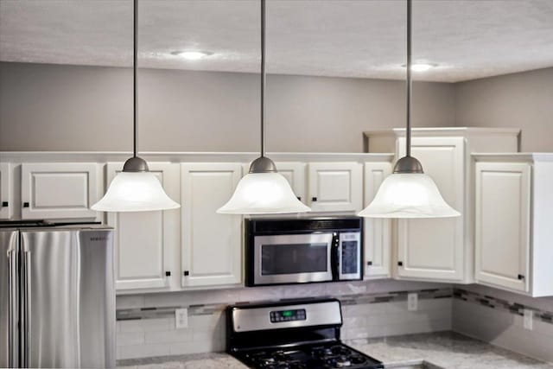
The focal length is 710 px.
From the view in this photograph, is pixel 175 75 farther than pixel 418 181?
Yes

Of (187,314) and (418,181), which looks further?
(187,314)

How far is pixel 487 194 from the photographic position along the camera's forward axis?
168 inches

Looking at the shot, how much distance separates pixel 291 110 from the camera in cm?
474

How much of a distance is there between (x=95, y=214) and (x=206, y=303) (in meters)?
0.98

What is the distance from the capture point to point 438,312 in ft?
16.8

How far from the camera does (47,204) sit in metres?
3.91

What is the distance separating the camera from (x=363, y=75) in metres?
4.75

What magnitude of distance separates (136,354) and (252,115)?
1671 millimetres

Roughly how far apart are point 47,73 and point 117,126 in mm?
506

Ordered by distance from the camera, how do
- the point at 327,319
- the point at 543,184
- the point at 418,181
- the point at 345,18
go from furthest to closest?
the point at 327,319
the point at 543,184
the point at 345,18
the point at 418,181

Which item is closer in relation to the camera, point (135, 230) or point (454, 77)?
point (135, 230)

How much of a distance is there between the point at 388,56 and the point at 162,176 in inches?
56.6

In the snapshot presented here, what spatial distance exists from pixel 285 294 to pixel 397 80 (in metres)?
1.68

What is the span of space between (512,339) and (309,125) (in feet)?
6.22

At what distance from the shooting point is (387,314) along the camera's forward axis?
4977 millimetres

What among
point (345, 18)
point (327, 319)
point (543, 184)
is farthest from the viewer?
point (327, 319)

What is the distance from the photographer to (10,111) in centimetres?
416

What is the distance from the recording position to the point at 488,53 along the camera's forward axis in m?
3.73

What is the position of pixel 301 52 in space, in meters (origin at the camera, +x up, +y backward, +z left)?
(0.69, -3.71, -0.13)

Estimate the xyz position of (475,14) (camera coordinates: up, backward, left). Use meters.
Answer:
(0.65, -2.73, -0.76)

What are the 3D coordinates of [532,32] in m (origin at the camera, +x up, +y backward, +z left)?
(0.66, -3.10, -1.11)

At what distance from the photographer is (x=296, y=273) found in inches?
173
